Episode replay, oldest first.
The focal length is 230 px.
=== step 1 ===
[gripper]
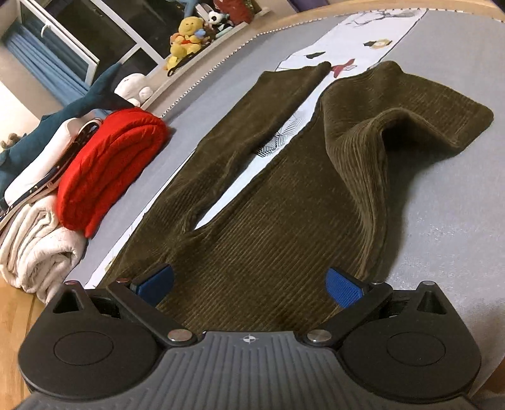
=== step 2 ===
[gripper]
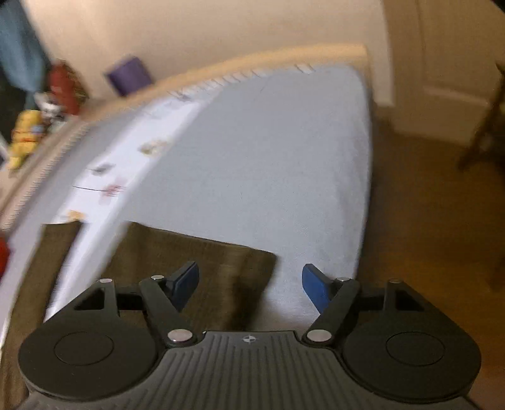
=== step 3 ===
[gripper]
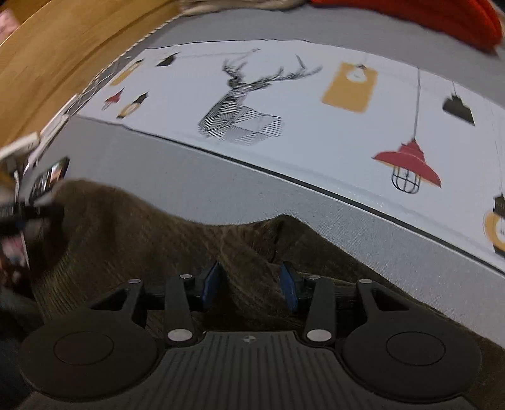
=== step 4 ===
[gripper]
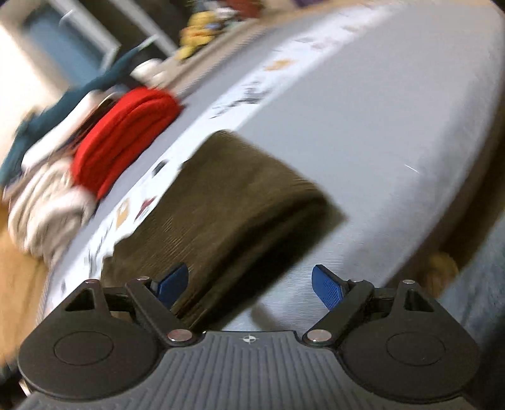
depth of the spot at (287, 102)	43.8 cm
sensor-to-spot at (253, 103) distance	53.8 cm
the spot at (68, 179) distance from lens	87.7 cm
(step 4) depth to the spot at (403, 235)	16.5 cm
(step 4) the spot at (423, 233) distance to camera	15.4 cm
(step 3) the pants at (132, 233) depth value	21.5 cm
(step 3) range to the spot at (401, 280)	16.0 cm
